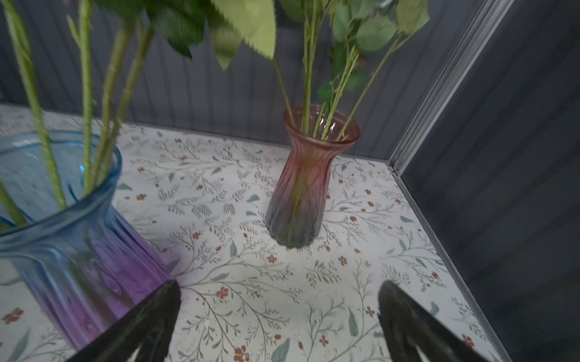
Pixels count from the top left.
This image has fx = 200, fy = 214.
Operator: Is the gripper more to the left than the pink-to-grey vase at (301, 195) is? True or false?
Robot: true
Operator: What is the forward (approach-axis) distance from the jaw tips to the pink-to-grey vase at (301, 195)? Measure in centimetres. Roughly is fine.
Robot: 19
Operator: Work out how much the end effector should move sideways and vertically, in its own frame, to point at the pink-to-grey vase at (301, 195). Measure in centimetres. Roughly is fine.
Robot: right 4; down 7
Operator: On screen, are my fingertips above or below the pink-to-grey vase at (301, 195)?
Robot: below
